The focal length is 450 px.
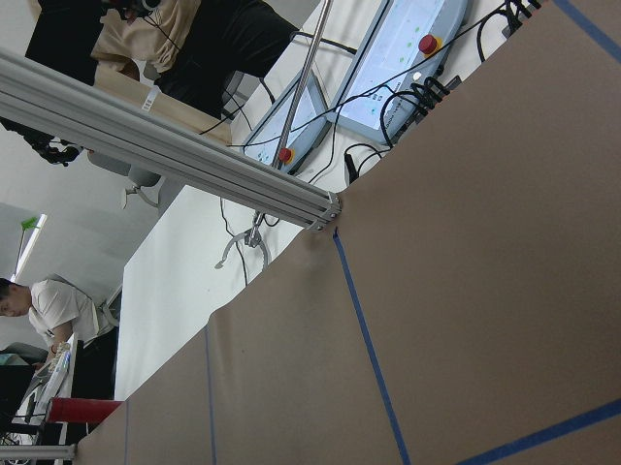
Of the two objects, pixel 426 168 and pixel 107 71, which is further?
pixel 107 71

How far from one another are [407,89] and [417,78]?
0.97 inches

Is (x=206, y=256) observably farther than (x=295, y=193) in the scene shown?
Yes

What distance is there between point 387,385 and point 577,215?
27.9 centimetres

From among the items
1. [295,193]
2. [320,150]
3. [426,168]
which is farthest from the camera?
[320,150]

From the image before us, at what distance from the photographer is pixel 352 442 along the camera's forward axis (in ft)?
1.812

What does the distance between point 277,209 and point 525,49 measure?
37.0 centimetres

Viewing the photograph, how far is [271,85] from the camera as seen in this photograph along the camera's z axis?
1237 millimetres

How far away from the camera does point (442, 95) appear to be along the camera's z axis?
700 millimetres

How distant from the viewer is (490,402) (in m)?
0.436

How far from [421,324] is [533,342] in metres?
0.129

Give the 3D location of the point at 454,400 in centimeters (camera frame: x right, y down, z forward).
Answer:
(14.8, 17.6, 46.5)

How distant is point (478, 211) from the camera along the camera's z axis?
50.5cm

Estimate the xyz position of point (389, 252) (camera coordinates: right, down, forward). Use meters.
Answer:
(0.103, 0.028, 0.590)

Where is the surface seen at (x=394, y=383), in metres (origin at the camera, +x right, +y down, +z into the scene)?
(0.097, 0.179, 0.528)

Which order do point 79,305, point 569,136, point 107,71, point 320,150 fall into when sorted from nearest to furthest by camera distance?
point 569,136 → point 320,150 → point 107,71 → point 79,305

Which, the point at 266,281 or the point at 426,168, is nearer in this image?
the point at 426,168

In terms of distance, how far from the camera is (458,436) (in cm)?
45.2

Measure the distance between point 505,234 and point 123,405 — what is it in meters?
1.061

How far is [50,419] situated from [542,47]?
142.6cm

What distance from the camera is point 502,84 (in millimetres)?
527

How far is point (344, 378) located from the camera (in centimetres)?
59.1

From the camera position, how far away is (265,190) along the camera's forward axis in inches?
24.24
